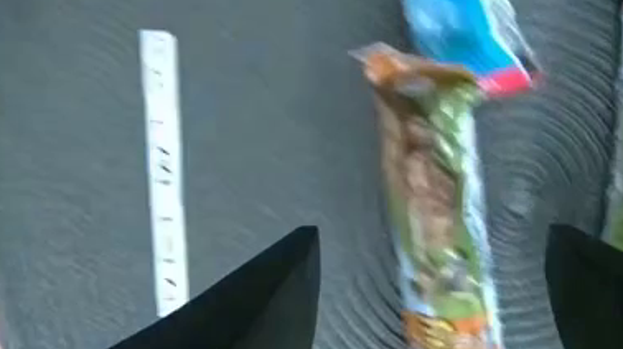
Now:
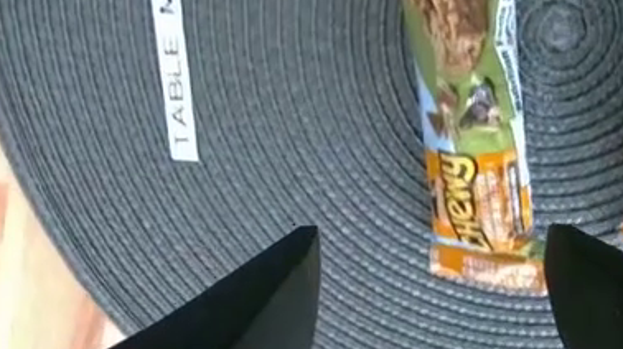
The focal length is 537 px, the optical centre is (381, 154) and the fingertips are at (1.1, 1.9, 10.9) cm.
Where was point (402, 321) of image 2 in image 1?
out of view
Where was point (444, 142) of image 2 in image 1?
[424, 306]
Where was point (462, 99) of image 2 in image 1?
[439, 269]
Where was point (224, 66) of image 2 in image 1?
[220, 232]
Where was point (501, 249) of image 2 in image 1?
out of view
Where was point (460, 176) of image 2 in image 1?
[438, 337]
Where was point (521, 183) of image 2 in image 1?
[494, 342]
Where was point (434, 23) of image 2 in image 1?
[413, 205]
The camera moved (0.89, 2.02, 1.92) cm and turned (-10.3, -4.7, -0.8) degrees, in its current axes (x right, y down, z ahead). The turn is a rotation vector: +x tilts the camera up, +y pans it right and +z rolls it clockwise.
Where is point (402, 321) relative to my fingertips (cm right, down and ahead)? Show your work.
Match in image 1: out of view, so can't triangulate
Estimated depth ≈ 19.5 cm
Right of the camera = (x - centre x) · depth / focal length = (402 - 381) · 19.5 / 537 = 0.8 cm
Down from the camera = (y - centre y) · depth / focal length = (321 - 154) · 19.5 / 537 = 6.1 cm
Offset = (right, down, depth) - fingertips = (0.8, 6.1, 19.5) - (1.1, 1.9, 10.9) = (-0.3, 4.2, 8.6) cm
Between the fingers? no
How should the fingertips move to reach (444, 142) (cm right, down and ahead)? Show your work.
Match in image 1: (424, 306)
Lens distortion: small
Corrected for the turn = (424, 306) rotated by (10.3, 4.7, 0.8) degrees = (465, 208)
Disparity in y = 208 - 142 = 66 px
Pixels from centre = 208 - 154 = 54 px
Depth = (focal length · move down - pixels from centre · move ahead) / disparity = (537 · 2.02 - 54 · 1.92) / 66 = (1084.74 - 103.68) / 66 = 981.06 / 66 = 14.9 cm
Right of the camera = (x - centre x) · depth / focal length = (444 - 381) · 14.9 / 537 = 1.7 cm
Down from the camera = (y - centre y) · depth / focal length = (142 - 154) · 14.9 / 537 = -0.3 cm
Offset = (right, down, depth) - fingertips = (1.7, -0.3, 14.9) - (1.1, 1.9, 10.9) = (0.6, -2.2, 4.0) cm
Between the fingers? no
